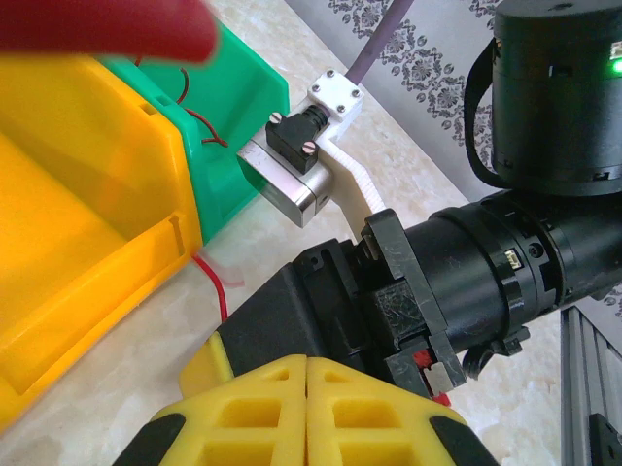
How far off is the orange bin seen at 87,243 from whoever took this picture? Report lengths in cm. 19.9
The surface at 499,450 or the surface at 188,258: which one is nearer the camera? surface at 188,258
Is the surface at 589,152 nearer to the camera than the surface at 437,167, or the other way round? surface at 589,152
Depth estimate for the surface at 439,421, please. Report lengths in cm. 6.2
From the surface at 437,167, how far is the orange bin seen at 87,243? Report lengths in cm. 51.5
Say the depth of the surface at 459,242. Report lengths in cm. 14.4
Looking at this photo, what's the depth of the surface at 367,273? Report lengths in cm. 14.2
